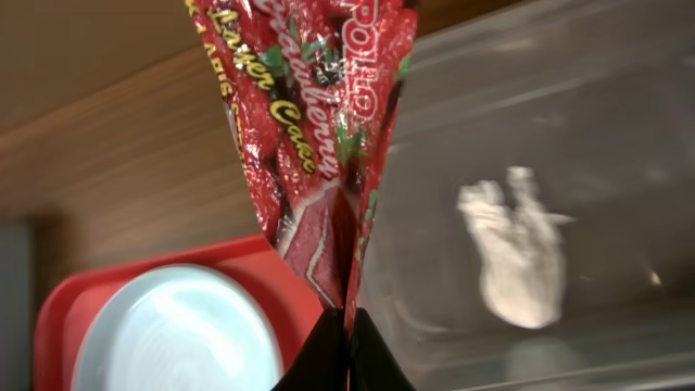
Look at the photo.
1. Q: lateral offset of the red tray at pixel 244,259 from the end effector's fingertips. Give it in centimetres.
left by 8.6 centimeters
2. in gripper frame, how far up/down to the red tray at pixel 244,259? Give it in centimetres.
down by 10.4 centimeters
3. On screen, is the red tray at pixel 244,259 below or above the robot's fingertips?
above
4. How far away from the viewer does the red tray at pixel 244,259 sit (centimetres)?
30.1 centimeters
